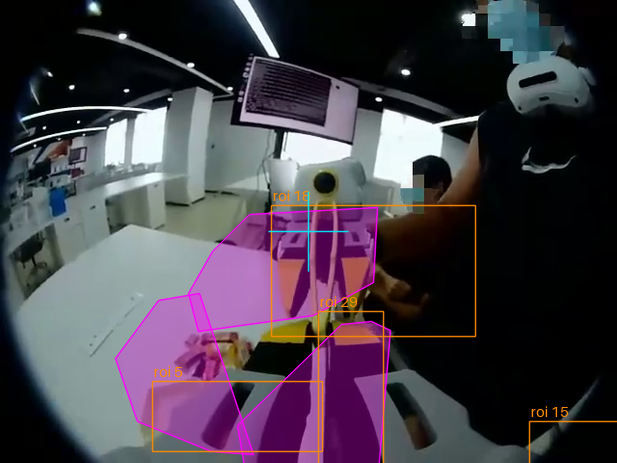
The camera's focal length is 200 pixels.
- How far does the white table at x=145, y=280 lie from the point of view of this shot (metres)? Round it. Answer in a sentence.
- It's 0.5m away.
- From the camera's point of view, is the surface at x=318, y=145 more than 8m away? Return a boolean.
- false
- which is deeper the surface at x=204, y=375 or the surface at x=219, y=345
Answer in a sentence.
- The surface at x=219, y=345 is farther.
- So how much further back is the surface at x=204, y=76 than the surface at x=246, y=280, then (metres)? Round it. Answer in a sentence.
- The surface at x=204, y=76 sits 1.8m further back.
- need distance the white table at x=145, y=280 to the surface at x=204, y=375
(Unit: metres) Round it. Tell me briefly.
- 0.5m
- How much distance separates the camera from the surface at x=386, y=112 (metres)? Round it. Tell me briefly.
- About 3.9m from the camera.
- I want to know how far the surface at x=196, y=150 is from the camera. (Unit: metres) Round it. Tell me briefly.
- Approximately 3.5m.
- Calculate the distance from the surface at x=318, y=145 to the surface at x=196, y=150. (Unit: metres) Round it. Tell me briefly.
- Just about 2.7m.
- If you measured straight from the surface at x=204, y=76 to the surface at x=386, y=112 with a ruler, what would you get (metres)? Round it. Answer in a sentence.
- It's about 3.9m.
